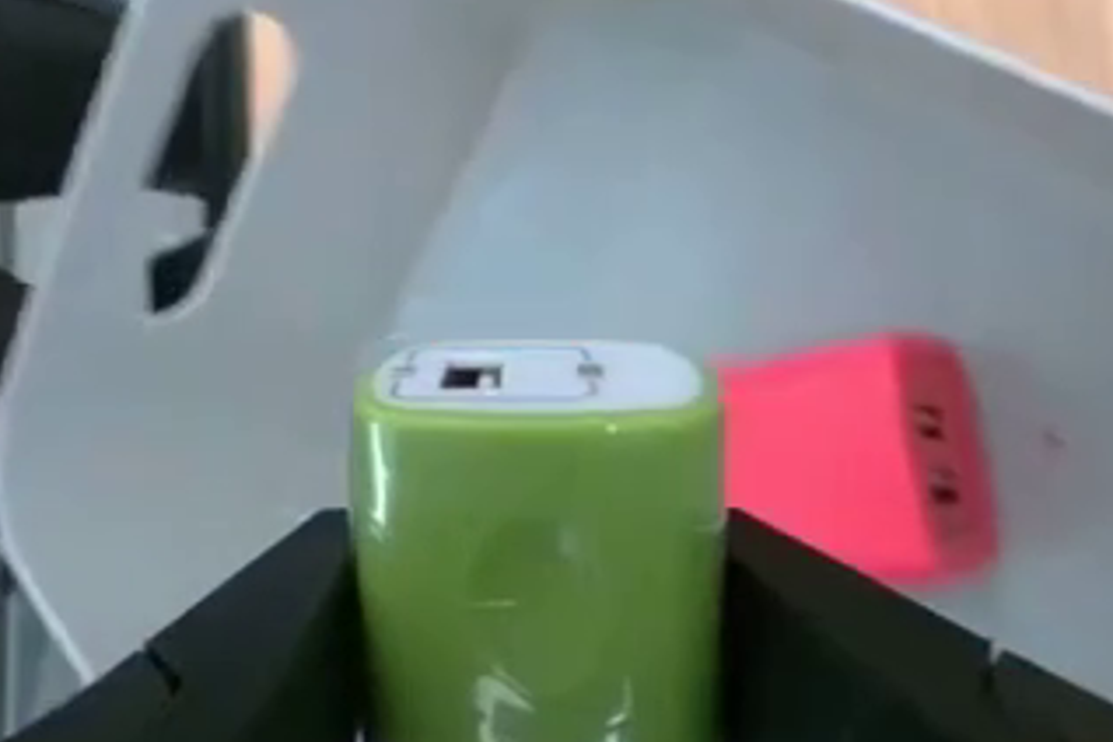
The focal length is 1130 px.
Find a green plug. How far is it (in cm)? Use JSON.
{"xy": [537, 586], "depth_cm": 8.2}
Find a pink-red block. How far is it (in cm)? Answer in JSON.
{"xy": [852, 456], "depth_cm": 13.7}
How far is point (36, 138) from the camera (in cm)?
64.9
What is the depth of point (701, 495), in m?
0.083
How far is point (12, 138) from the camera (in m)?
0.639
